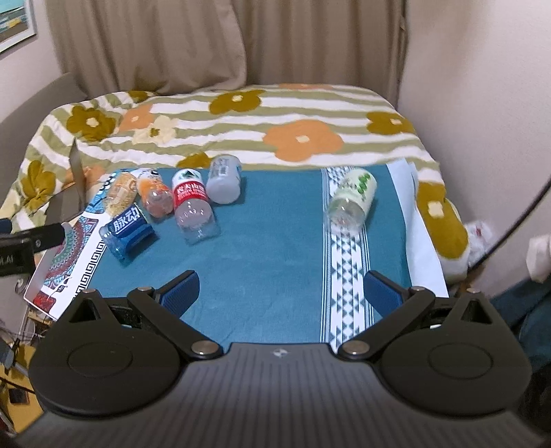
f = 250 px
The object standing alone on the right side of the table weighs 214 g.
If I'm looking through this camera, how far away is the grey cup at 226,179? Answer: 42.2 cm
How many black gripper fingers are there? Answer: There are two black gripper fingers.
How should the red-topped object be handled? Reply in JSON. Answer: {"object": "red-topped object", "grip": "gentle, around the sides", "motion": "lift straight up slowly", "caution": "avoid knocking its neighbours"}
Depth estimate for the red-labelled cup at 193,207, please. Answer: 38.3 cm
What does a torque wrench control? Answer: How tightly a fastener is turned.
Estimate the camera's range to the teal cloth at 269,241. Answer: 39.8 cm
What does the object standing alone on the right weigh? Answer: It weighs 214 g.
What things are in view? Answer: There are several small cup-like objects, a blue table covering, floral fabric, curtains and a black gripper.
